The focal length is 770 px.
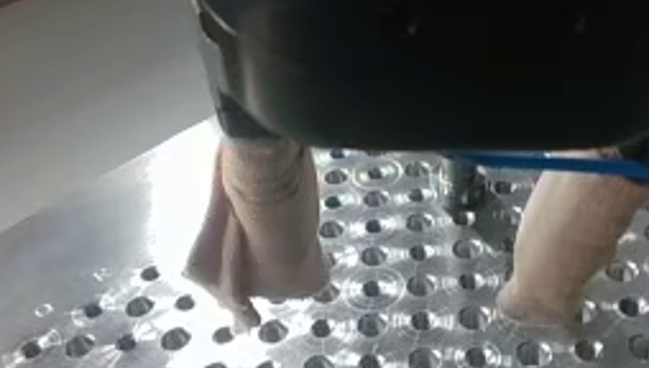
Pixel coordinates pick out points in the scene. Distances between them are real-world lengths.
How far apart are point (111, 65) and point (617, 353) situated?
192.4 cm

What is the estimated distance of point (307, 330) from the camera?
0.712ft

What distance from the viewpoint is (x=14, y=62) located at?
209.7cm

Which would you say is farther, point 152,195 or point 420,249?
point 152,195

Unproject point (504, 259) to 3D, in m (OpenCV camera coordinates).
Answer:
(0.053, 0.022, 0.225)

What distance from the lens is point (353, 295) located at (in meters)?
0.225

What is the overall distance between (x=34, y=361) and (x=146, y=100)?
164.3cm

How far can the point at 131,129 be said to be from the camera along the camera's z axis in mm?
1732

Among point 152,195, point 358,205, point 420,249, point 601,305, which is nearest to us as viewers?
point 601,305

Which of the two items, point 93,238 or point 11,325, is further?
point 93,238

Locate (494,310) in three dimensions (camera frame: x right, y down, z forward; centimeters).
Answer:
(4.7, 3.5, 21.1)

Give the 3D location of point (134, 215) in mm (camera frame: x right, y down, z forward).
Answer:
(-66, 11, 274)

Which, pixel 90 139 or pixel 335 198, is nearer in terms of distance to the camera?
pixel 335 198

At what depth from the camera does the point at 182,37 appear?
6.772 feet

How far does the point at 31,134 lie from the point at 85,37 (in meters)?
0.462

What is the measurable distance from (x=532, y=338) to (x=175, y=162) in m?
0.154

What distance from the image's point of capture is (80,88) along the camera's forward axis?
1924mm

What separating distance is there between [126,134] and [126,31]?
0.519 meters

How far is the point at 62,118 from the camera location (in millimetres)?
1817

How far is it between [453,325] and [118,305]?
0.334ft

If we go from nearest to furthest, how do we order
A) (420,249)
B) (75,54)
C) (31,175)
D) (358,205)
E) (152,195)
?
(420,249)
(358,205)
(152,195)
(31,175)
(75,54)

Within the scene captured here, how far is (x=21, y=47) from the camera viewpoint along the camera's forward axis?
2.157 meters

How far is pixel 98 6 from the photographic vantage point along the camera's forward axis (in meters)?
2.297
